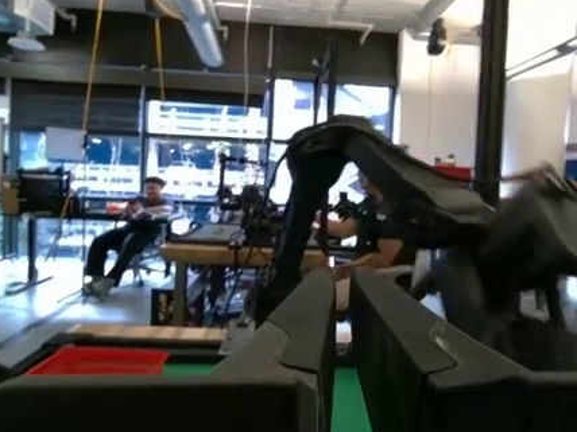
The point at (54, 234) lies at roughly 4.00 metres from the camera.
The point at (491, 108) lies at roughly 0.70 metres from the camera.
The point at (533, 26) lies at roughly 3.89 metres from the camera.
The point at (16, 252) lies at roughly 4.06 metres from the camera.
The point at (206, 92) lies at roughly 4.56 metres from the camera.
The point at (333, 291) lies at roughly 0.09 metres from the camera.
As far as I can tell, the point at (80, 78) is 4.38 metres from the camera.
distance from the point at (80, 78) to the point at (54, 234) is roughly 1.59 metres
